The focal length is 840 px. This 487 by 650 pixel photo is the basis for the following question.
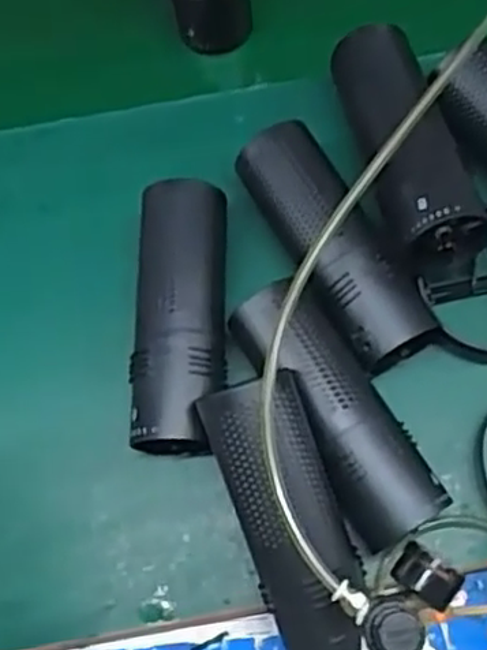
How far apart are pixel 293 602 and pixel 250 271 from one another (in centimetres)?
19.8

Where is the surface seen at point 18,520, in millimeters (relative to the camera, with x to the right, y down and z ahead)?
(-138, 121, 520)

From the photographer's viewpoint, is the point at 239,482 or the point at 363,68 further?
the point at 363,68

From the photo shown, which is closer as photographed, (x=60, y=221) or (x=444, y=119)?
(x=444, y=119)

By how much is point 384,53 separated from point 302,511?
310 millimetres

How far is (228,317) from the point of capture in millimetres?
517

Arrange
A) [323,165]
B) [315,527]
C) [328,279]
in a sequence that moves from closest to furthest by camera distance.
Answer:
[315,527] < [328,279] < [323,165]

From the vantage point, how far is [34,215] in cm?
60.2

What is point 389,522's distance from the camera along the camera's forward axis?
0.454 m

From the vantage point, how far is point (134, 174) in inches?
23.27

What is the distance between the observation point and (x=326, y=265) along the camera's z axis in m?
0.499

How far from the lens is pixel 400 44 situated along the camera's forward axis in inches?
22.00

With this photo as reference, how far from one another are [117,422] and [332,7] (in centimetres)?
44.2

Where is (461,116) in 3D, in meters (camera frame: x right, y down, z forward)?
(0.136, -0.130, 0.523)

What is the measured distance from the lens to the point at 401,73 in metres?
0.577

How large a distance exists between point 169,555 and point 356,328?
17.6 cm

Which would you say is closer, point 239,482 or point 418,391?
point 239,482

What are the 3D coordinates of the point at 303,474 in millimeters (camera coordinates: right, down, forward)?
(33, 81, 453)

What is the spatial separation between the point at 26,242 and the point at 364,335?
254 millimetres

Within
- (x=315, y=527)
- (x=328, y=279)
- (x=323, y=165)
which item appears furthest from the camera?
(x=323, y=165)

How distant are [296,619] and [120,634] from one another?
0.120m

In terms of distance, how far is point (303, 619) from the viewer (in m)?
0.440

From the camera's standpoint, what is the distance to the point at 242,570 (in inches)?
19.50
